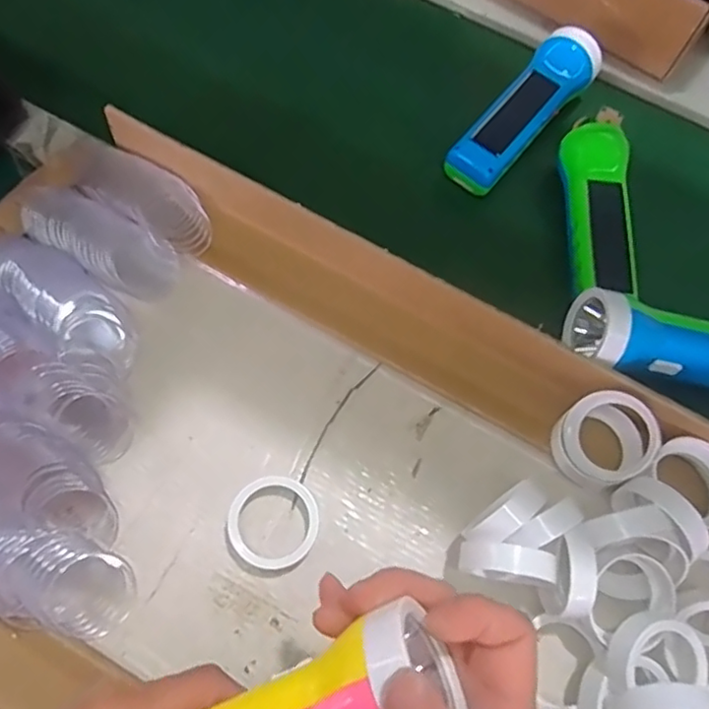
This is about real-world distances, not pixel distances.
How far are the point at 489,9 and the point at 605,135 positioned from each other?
20.3cm

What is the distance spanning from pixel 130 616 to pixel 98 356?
0.157 meters

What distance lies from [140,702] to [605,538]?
0.795ft

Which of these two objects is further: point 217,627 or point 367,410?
point 367,410

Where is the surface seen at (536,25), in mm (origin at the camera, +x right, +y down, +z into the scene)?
(171, -311, 572)

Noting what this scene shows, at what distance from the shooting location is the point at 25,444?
1.140 feet

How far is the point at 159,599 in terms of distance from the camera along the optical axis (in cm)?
35.0

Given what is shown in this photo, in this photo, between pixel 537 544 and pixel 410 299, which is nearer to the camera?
pixel 537 544

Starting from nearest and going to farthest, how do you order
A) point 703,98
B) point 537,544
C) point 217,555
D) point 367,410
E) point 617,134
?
point 537,544
point 217,555
point 367,410
point 617,134
point 703,98

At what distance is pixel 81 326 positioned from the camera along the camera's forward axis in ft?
1.248

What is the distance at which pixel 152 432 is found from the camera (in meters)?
0.385

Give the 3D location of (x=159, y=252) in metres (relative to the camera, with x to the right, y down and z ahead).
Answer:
(-0.136, -0.071, 0.422)

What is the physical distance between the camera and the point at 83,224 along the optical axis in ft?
1.350

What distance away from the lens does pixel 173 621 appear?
34.5 centimetres

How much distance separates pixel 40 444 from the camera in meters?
0.352

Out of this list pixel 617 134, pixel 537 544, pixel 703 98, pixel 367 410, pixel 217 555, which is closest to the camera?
pixel 537 544

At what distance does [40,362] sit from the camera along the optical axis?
0.369 m

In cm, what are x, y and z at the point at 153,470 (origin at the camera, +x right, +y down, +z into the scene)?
(-12.5, 7.2, 37.7)

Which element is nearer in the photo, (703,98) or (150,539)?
(150,539)

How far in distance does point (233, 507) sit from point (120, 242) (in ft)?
0.648

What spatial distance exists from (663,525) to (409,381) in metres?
0.171

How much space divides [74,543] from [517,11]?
575mm

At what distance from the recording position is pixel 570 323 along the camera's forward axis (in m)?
0.409
